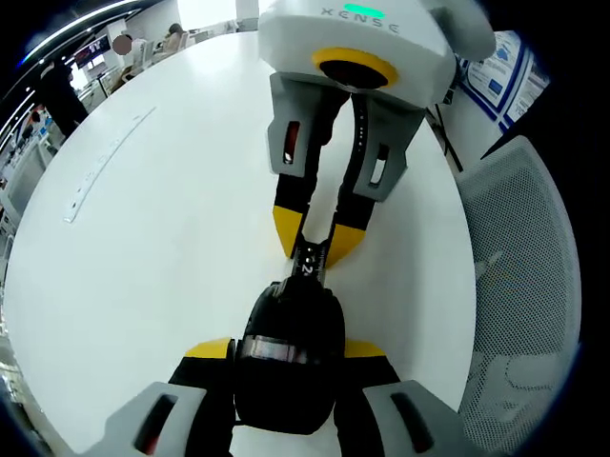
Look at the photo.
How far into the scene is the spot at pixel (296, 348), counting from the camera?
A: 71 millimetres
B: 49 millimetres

A

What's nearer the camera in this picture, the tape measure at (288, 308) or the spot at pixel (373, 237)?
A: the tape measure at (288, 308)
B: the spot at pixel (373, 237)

A

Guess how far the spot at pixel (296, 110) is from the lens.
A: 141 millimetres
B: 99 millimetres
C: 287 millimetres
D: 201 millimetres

B

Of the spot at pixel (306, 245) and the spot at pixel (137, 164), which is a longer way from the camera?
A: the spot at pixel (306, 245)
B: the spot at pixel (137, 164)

B

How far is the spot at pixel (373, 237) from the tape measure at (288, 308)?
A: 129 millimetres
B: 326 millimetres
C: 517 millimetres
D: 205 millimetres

A

